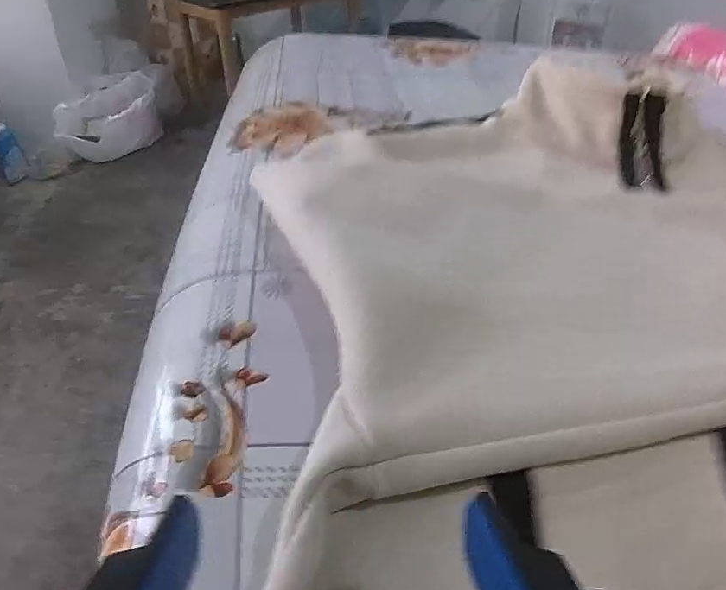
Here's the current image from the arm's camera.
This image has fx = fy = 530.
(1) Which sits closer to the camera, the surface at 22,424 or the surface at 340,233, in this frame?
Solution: The surface at 340,233
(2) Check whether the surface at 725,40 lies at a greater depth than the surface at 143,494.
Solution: Yes
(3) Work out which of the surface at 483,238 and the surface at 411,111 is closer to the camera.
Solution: The surface at 483,238
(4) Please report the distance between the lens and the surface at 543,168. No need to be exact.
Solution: 32 centimeters
